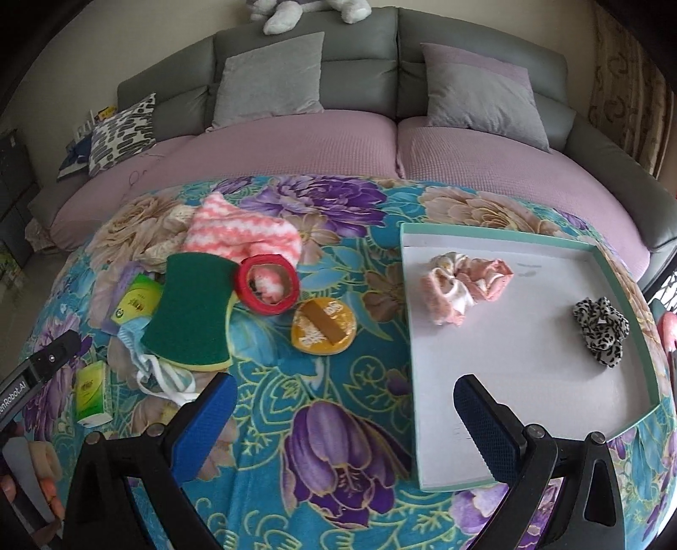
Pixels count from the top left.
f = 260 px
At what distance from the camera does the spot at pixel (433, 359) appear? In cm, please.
That's 19.2 cm.
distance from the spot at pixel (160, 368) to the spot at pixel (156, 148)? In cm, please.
Roughly 107.8 cm in a straight line.
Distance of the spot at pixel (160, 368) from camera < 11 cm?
No.
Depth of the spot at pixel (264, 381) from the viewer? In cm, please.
It's 19.0 cm away.
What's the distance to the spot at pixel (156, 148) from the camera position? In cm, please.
It's 72.6 cm away.
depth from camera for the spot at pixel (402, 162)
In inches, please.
About 19.0 in from the camera.
